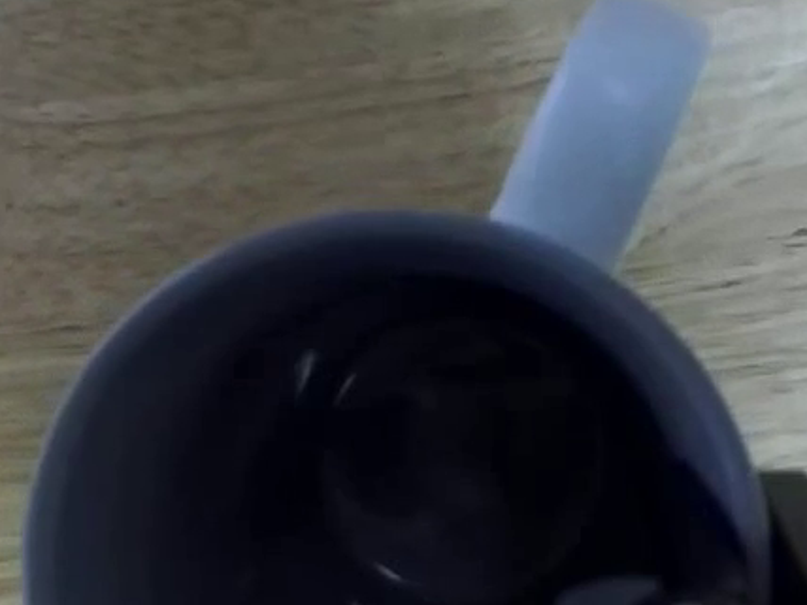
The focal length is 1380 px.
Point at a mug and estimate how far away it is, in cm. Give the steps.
Location: (100, 547)
Endpoints: (25, 527), (656, 315)
Size in pixels = √((656 − 25)² + (527 − 315)²) = 666 px
Real size ≈ 7.5 cm
Depth = focal length × real size / size in pixels = 1380 × 7.5 / 666 = 15.5 cm
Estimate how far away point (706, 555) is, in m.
0.146
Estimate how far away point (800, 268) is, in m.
0.303
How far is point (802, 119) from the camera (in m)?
0.303
